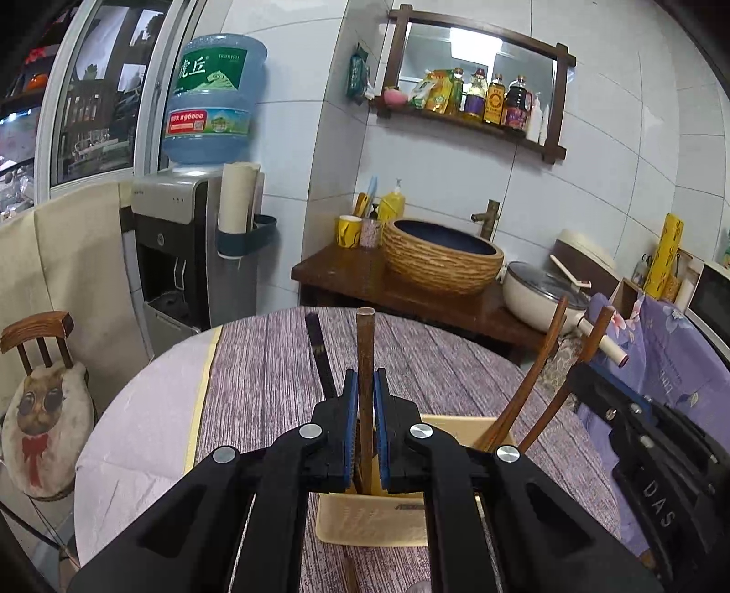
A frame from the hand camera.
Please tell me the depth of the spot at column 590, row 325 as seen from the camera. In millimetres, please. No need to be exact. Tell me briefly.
Close to 548 millimeters.
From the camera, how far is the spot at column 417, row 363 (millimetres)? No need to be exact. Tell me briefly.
483 millimeters or so.
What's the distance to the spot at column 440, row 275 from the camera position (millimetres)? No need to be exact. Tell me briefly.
Around 697 millimeters.
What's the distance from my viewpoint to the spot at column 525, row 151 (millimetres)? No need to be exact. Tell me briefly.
The spot at column 525, row 151 sits about 815 millimeters away.
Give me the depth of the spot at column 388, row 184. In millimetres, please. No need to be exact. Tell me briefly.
That's 1024 millimeters.
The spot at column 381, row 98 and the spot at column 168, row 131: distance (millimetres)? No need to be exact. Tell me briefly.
My estimate is 726 millimeters.
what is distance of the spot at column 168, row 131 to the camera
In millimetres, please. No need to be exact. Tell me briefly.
Estimated at 482 millimeters.
